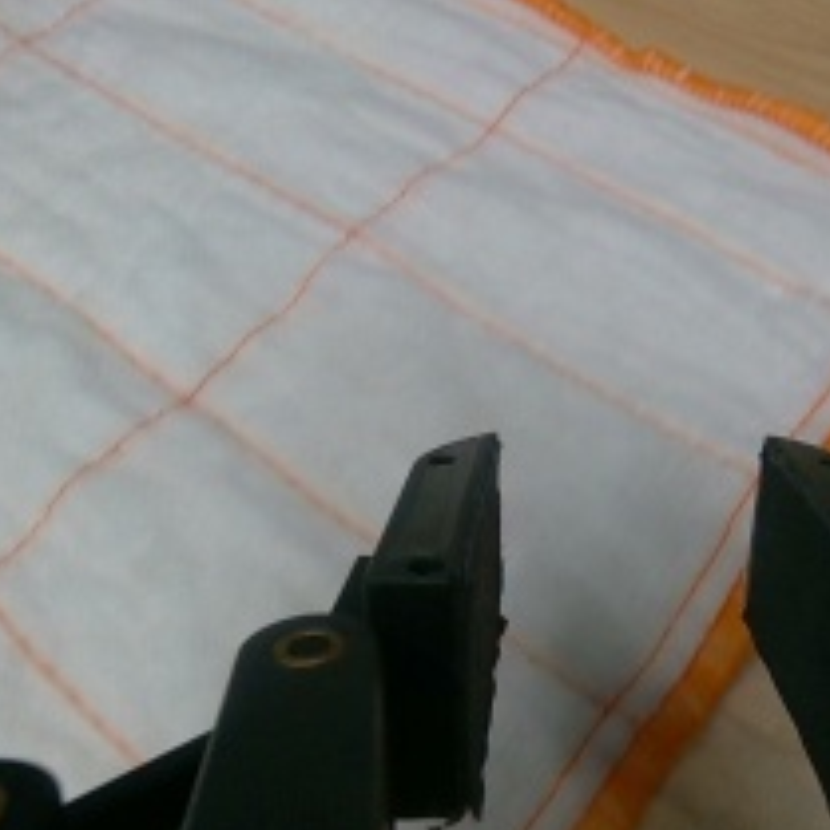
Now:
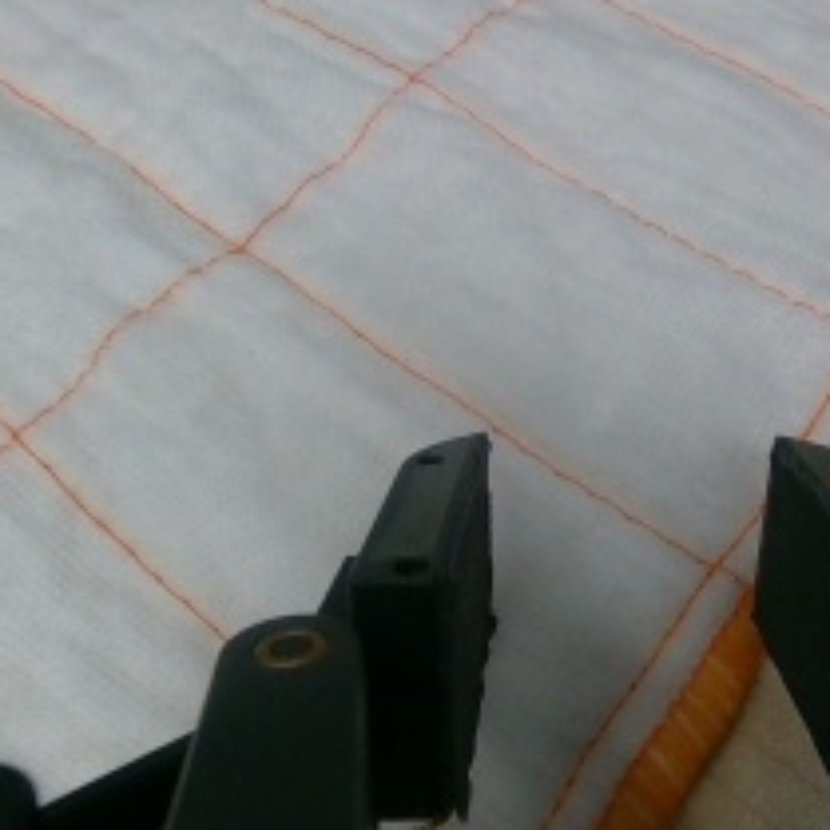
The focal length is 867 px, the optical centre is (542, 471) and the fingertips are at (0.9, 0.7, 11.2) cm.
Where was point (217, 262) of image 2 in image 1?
[164, 415]
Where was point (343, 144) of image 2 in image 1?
[285, 298]
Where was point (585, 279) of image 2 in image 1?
[502, 428]
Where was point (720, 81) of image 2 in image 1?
[636, 231]
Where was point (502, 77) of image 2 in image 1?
[434, 230]
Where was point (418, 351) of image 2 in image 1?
[346, 500]
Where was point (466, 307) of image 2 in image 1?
[391, 457]
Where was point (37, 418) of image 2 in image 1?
out of view
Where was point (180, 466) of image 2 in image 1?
[121, 615]
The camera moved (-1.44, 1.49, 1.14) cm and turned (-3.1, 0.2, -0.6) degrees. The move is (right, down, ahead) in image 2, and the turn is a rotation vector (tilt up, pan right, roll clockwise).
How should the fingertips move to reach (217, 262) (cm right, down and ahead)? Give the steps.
In image 1: (164, 415)
Lens distortion: small
Without the rotation = (164, 415) rotated by (3.1, -0.2, 0.6) degrees = (159, 364)
Parallax in y = 364 - 262 = 102 px
Pixels from centre = 364 - 471 = -107 px
Depth = (focal length · move down - pixels from centre · move ahead) / parallax = (867 · 1.49 - (-107) · 1.14) / 102 = (1291.83 - (-121.98)) / 102 = 1413.81 / 102 = 13.9 cm
Right of the camera = (x - centre x) · depth / focal length = (217 - 542) · 13.9 / 867 = -5.2 cm
Down from the camera = (y - centre y) · depth / focal length = (262 - 471) · 13.9 / 867 = -3.4 cm
Offset = (right, down, depth) - fingertips = (-5.2, -3.4, 13.9) - (0.9, 0.7, 11.2) = (-6.1, -4.1, 2.7) cm
Between the fingers? no
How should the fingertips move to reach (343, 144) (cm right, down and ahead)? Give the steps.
In image 1: (285, 298)
Lens distortion: small
Without the rotation = (285, 298) rotated by (3.1, -0.2, 0.6) degrees = (281, 246)
Parallax in y = 246 - 144 = 102 px
Pixels from centre = 246 - 471 = -225 px
Depth = (focal length · move down - pixels from centre · move ahead) / parallax = (867 · 1.49 - (-225) · 1.14) / 102 = (1291.83 - (-256.5)) / 102 = 1548.33 / 102 = 15.2 cm
Right of the camera = (x - centre x) · depth / focal length = (343 - 542) · 15.2 / 867 = -3.5 cm
Down from the camera = (y - centre y) · depth / focal length = (144 - 471) · 15.2 / 867 = -5.7 cm
Offset = (right, down, depth) - fingertips = (-3.5, -5.7, 15.2) - (0.9, 0.7, 11.2) = (-4.4, -6.4, 4.0) cm
Between the fingers? no
